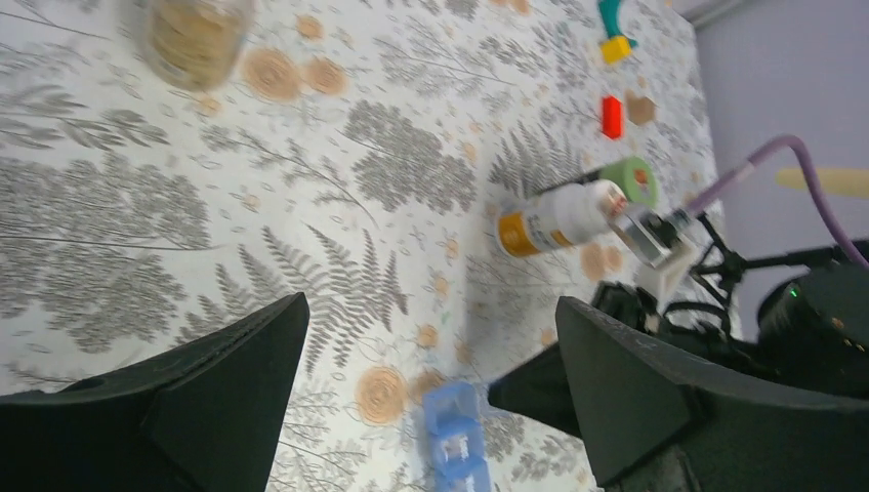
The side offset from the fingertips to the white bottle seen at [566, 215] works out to 102 millimeters to the right.
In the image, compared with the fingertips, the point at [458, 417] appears lower.
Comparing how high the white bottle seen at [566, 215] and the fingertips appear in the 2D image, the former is higher.
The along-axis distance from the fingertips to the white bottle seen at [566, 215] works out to 158 millimeters.
